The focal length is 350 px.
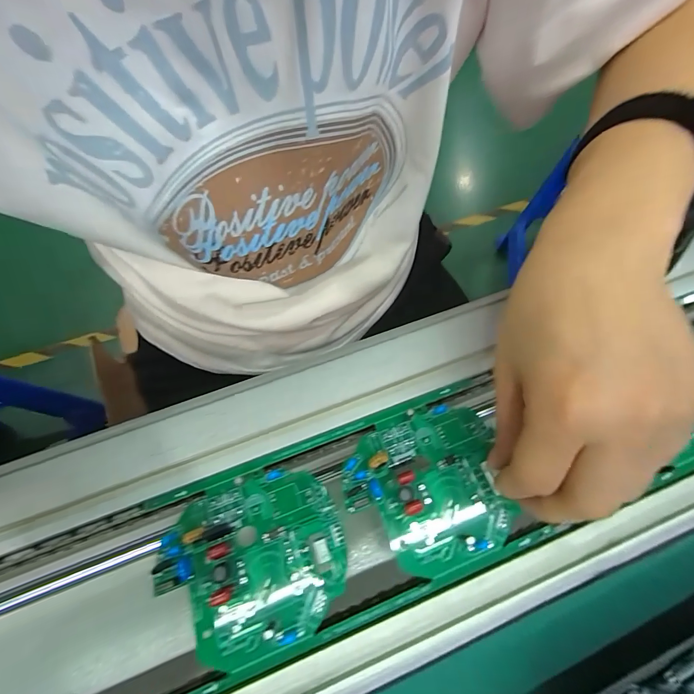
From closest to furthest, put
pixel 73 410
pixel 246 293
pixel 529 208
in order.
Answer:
pixel 246 293, pixel 73 410, pixel 529 208

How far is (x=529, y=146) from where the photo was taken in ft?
3.827

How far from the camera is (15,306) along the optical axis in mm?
1158

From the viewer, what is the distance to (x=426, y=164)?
23.2 centimetres

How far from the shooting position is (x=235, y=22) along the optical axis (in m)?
0.147

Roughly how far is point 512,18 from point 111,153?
0.707 ft

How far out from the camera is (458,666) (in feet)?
0.533

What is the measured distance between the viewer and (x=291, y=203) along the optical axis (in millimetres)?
200

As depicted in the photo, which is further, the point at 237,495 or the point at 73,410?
the point at 73,410

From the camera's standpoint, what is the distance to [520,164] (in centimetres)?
119.2

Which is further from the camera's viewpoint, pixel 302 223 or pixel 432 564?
pixel 302 223

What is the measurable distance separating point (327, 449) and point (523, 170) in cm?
130.2

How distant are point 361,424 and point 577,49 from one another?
258 mm

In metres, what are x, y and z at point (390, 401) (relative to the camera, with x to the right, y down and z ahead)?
(0.027, 0.034, 0.218)

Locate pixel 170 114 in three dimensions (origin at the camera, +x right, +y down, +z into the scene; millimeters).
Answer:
(-81, -106, 162)

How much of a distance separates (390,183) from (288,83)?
0.102 m

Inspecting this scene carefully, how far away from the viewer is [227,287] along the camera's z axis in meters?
0.269

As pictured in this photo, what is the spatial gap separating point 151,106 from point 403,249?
0.184m

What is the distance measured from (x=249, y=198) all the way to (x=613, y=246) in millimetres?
178

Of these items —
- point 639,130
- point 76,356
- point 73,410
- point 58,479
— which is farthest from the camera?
point 76,356

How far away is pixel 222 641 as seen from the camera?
0.171 metres

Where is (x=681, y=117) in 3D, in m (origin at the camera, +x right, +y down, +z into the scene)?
(0.160, -0.110, 0.169)

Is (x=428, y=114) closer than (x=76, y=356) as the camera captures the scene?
Yes
